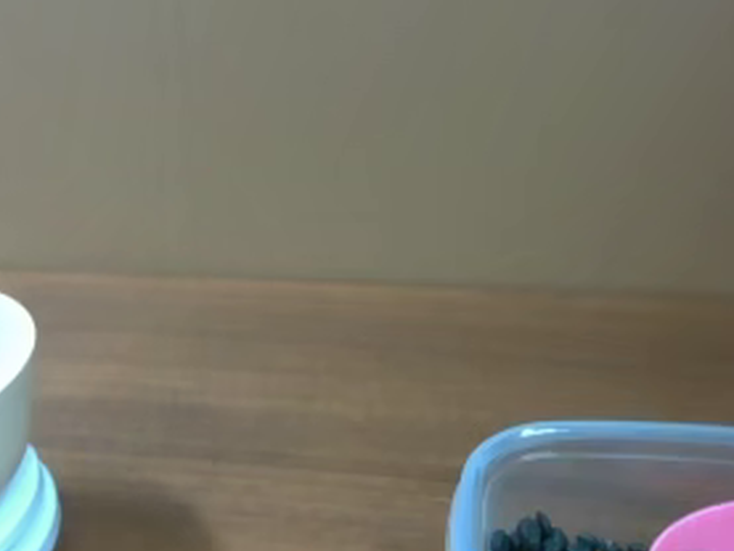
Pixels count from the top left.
In this photo, does the surface at x=62, y=99 lie less than 60 inches from the point the shot was taken from? Return a boolean.
=> true
Would the surface at x=637, y=94 be more than 13 inches from the camera in this shot? Return a boolean.
=> true
Which of the surface at x=51, y=123 and the surface at x=695, y=377 is at the front, depth-wise?
=> Pretty sure it's the surface at x=695, y=377.
please estimate depth for the surface at x=388, y=3
=> Maybe 22.2 inches.
For this image, determine the depth of the surface at x=610, y=276.
=> 24.3 inches, roughly.
What is the depth value of the surface at x=258, y=131?
=> Depth: 24.0 inches.
